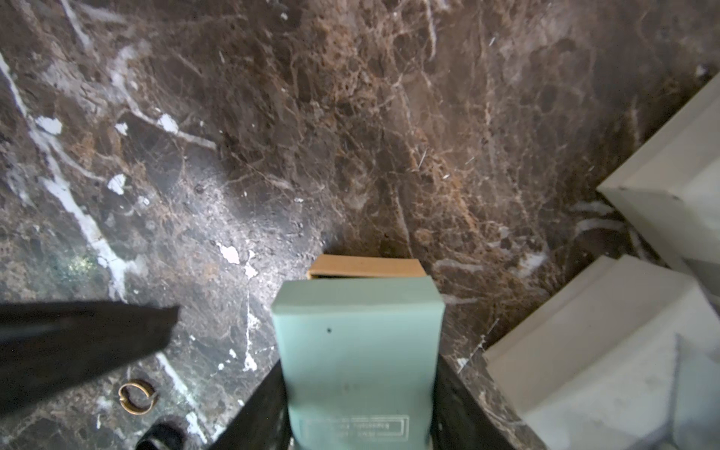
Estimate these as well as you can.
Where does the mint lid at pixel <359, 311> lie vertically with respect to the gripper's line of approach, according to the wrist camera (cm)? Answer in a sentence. From the hand camera's perspective, the mint lid is offset from the gripper centerline by 3.5 cm up.
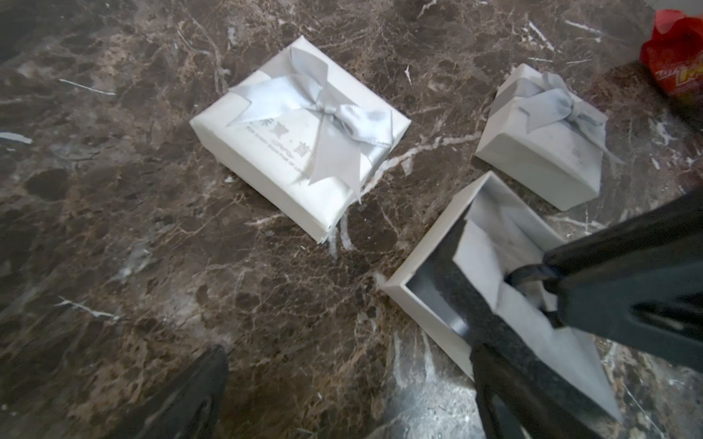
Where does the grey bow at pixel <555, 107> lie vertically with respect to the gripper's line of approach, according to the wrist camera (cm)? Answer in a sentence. From the hand camera's perspective, the grey bow at pixel <555, 107> is offset from the gripper centerline by 7.5 cm up.
